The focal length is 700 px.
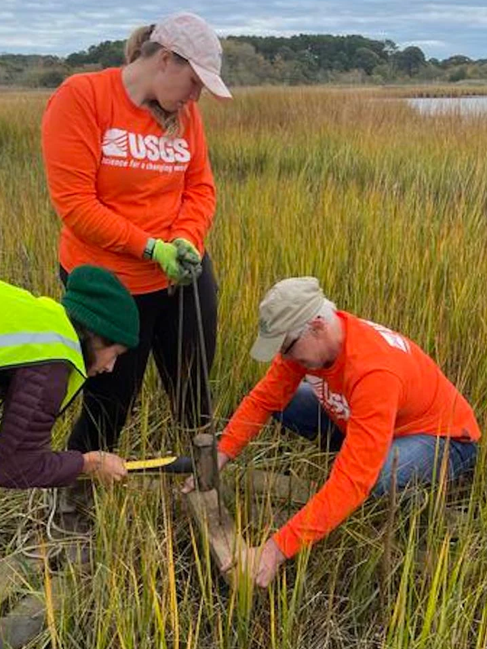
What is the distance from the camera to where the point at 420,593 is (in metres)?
1.53

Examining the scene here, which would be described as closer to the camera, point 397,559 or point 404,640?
point 404,640

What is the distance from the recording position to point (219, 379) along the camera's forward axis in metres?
2.54

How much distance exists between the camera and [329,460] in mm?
2116

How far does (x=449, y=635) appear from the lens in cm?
136

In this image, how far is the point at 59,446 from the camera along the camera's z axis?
7.59 feet

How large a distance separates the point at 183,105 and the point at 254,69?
15.5 meters

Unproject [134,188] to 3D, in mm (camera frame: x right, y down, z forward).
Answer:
(-310, -385, 1991)

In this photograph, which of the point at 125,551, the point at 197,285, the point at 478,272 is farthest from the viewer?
the point at 478,272

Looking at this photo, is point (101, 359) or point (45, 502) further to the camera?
point (45, 502)

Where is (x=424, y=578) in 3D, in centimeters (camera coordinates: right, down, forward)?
(38, 54, 149)

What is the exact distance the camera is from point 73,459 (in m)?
1.52

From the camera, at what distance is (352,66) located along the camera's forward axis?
24084mm

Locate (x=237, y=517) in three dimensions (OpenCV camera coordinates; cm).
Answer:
(-1, 42, 151)

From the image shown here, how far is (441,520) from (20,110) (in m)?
9.72

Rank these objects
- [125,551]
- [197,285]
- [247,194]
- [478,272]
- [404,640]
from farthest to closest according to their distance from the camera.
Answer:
[247,194] > [478,272] > [197,285] > [125,551] > [404,640]

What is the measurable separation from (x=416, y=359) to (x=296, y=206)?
85.2 inches

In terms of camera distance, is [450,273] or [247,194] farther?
[247,194]

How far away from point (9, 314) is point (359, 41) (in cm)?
3341

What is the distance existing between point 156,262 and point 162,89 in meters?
0.46

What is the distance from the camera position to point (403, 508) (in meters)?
1.87

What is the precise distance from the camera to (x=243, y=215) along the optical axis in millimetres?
3867

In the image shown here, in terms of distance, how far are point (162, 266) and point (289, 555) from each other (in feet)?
2.74
